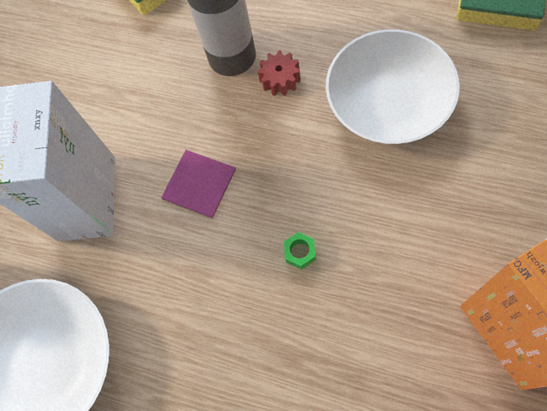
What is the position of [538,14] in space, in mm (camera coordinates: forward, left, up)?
(658, -302, 217)

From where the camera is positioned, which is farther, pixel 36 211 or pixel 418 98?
pixel 418 98

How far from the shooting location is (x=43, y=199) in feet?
1.74

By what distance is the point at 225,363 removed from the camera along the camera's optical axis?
584 millimetres

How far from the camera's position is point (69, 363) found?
1.951 ft

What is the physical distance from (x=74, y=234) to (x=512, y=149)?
487mm

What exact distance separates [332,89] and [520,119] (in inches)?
8.37

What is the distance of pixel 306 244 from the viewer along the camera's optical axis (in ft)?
2.01

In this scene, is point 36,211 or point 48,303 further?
point 48,303

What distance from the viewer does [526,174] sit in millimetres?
622

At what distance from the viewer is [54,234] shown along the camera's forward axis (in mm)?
623

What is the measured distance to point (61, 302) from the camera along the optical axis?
1.986 ft

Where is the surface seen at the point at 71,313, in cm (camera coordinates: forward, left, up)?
(60.5, 21.2, -11.3)

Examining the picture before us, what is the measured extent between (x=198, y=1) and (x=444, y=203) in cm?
33.1

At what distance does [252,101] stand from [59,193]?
26.1 centimetres

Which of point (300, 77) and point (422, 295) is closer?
point (422, 295)

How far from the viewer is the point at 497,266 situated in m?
0.59
